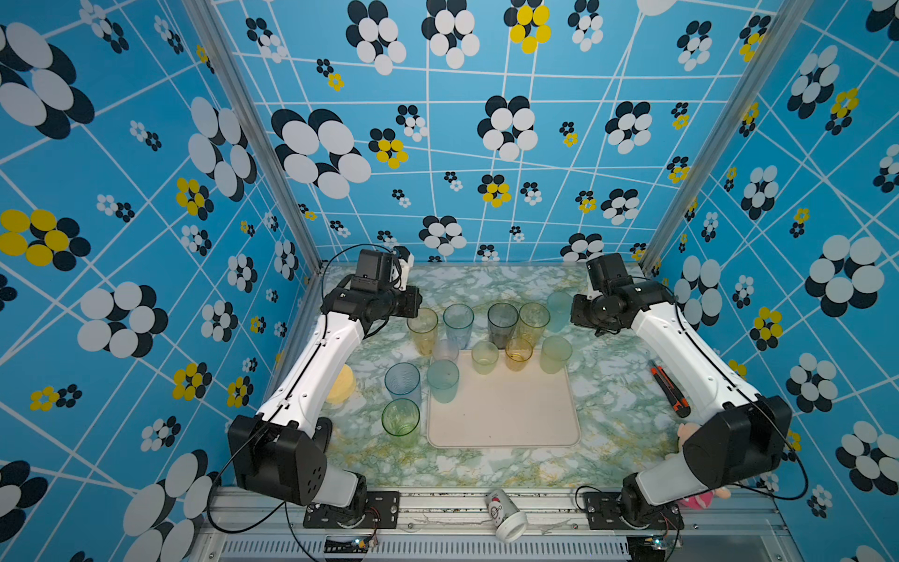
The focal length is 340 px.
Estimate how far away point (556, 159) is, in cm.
98.2
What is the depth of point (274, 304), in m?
1.019
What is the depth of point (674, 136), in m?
0.924
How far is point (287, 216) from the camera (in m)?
1.069
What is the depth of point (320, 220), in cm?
112.9
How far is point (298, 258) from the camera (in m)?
1.164
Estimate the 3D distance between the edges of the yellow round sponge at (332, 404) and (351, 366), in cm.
10.3
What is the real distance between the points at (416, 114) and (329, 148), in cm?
25.9
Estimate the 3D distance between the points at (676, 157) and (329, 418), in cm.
117.0
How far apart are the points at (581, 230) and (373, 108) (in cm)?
73.4
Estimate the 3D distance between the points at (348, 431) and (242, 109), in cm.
82.7
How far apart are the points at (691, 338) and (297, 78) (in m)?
0.977
